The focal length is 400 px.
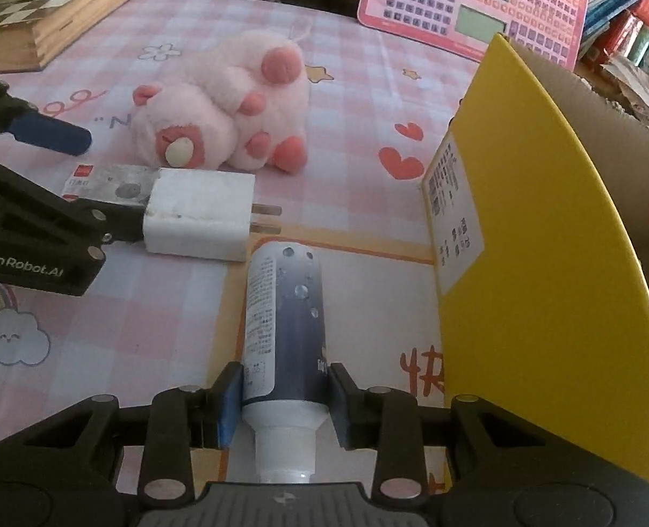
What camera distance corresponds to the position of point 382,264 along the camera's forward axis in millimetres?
218

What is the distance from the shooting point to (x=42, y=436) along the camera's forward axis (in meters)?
0.06

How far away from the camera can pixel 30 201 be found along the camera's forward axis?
0.12m

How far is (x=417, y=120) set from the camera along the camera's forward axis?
316 mm

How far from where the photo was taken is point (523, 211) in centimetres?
14.5

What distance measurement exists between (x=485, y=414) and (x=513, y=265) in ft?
0.28

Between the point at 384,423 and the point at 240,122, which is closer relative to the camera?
the point at 384,423

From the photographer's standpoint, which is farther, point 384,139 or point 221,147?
point 384,139

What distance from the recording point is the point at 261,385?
12.7 centimetres

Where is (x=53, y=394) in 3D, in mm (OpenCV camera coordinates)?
(-116, 57, 138)

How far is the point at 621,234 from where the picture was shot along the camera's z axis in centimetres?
9.3

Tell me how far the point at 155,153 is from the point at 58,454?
173 millimetres

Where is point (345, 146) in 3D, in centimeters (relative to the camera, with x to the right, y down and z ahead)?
(1.5, -8.2, 27.2)

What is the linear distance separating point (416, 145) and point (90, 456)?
0.29 m

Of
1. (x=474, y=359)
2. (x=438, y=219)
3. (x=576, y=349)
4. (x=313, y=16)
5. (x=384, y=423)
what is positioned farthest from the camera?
(x=313, y=16)

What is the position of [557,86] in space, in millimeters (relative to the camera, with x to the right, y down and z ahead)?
(139, -103, 190)

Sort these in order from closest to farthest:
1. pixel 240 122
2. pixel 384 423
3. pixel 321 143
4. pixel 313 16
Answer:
1. pixel 384 423
2. pixel 240 122
3. pixel 321 143
4. pixel 313 16

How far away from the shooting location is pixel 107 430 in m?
0.07

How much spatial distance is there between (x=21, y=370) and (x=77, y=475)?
13.3 centimetres

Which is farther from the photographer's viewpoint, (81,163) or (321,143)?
(321,143)

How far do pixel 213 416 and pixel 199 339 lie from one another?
84mm

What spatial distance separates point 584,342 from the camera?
10.1 cm

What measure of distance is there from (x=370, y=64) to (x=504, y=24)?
0.23 meters
